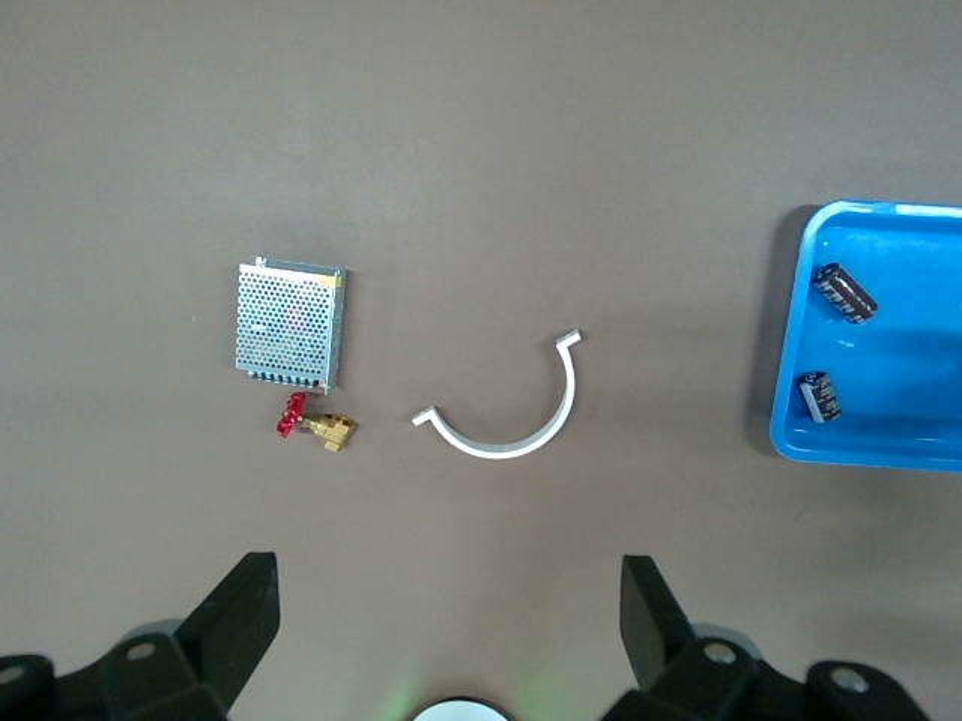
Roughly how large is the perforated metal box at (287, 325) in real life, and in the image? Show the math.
Actual size ≈ 12.6 cm
Opposite edges: (282, 384), (293, 263)
Apparent size = √((293 − 282)² + (384 − 263)²) = 121 px
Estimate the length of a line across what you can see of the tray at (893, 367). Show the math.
Actual size ≈ 26.2 cm
Opposite edges: (864, 464), (878, 203)
Apparent size = √((878 − 864)² + (464 − 203)²) = 261 px
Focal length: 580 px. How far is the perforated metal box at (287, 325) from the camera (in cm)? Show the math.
Depth = focal length × actual size ÷ apparent size = 580 × 12.6 ÷ 121 = 60.4 cm
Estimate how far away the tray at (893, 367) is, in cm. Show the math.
Depth = focal length × actual size ÷ apparent size = 580 × 26.2 ÷ 261 = 58.2 cm
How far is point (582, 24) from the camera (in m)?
0.55
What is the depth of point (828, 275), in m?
0.56
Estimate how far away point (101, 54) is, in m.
0.58
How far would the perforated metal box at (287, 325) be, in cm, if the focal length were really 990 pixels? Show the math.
Depth = focal length × actual size ÷ apparent size = 990 × 12.6 ÷ 121 = 103.1 cm
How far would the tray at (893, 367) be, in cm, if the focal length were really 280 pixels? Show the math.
Depth = focal length × actual size ÷ apparent size = 280 × 26.2 ÷ 261 = 28.1 cm
